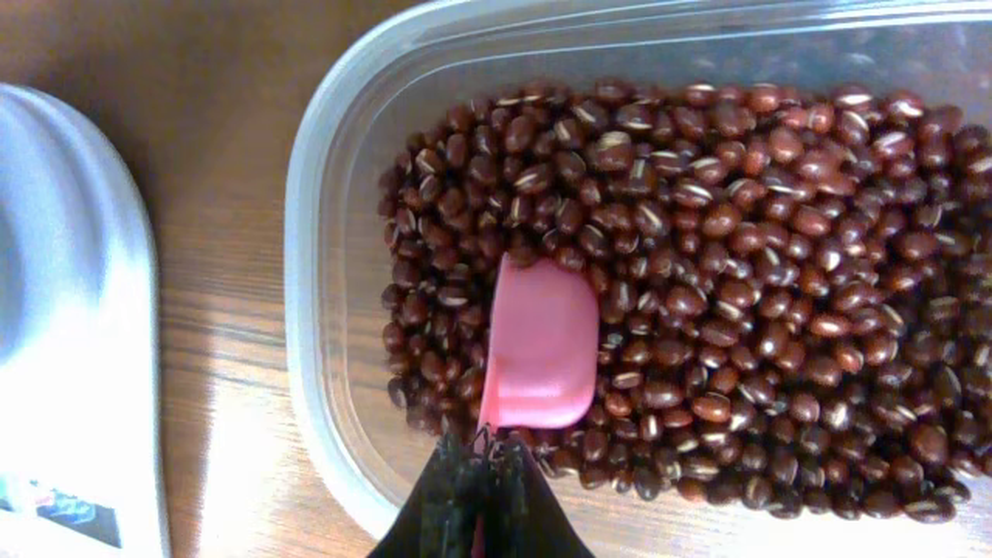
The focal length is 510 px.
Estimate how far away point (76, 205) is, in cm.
19.3
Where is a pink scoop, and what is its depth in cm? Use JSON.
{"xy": [538, 389], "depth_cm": 10.8}
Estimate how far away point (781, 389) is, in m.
0.108
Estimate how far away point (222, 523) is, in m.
0.224
